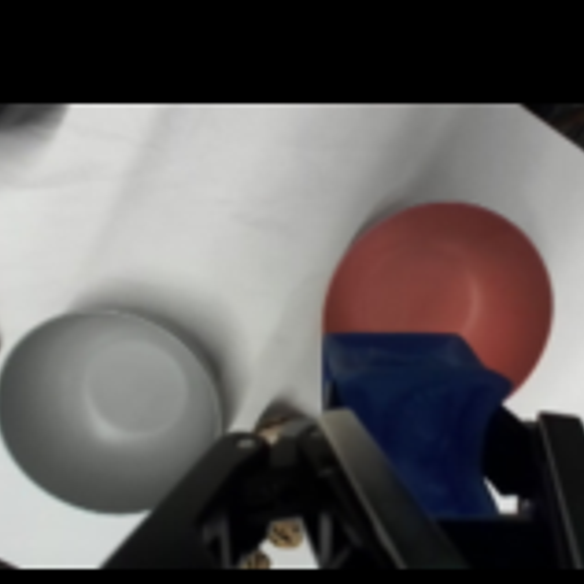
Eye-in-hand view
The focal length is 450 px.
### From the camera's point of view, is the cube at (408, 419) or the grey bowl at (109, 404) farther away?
The grey bowl

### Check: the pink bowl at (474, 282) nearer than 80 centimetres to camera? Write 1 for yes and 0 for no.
1

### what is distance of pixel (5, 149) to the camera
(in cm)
Approx. 38.1 centimetres

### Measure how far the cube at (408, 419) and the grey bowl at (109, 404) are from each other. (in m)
Approx. 0.342 metres

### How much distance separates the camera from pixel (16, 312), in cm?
Approx. 39.7 centimetres

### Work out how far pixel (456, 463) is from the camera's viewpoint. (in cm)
Approx. 12.3 centimetres

